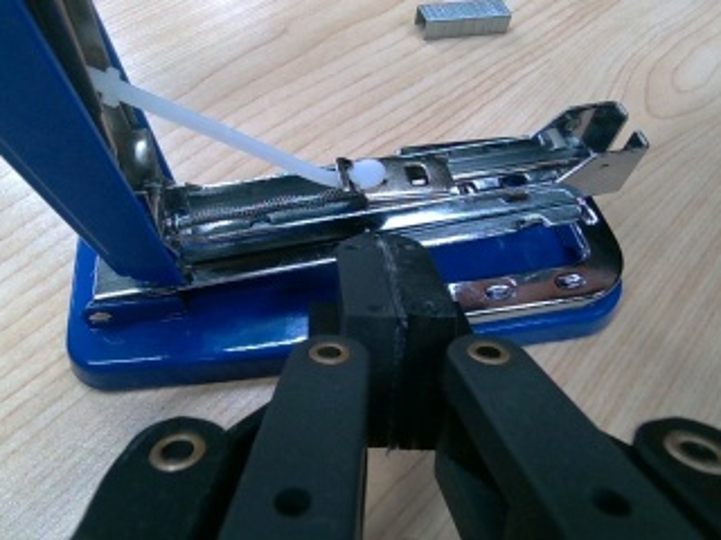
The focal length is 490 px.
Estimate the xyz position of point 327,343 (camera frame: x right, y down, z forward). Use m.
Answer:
(-0.004, 0.010, 0.064)

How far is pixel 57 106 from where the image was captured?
5.9 cm

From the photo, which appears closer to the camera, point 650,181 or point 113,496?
point 113,496

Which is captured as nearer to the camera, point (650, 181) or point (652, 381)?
point (652, 381)

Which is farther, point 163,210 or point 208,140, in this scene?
point 208,140

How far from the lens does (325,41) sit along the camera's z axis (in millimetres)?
192

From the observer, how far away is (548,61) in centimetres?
19.4

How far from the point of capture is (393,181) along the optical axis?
108 mm

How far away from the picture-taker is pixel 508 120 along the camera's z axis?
0.172 meters

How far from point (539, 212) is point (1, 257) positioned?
5.43 inches

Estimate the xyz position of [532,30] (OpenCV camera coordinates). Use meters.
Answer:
(0.071, -0.099, 0.206)

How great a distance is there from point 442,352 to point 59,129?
60mm

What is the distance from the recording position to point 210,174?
0.147 m

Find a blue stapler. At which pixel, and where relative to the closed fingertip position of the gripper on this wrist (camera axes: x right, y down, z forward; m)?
[208, 331], offset (-0.036, 0.012, -0.006)

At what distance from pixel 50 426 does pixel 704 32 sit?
0.272 m

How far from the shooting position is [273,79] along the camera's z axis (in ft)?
0.576

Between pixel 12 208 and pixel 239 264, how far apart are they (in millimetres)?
83

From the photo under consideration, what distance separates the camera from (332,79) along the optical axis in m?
0.178
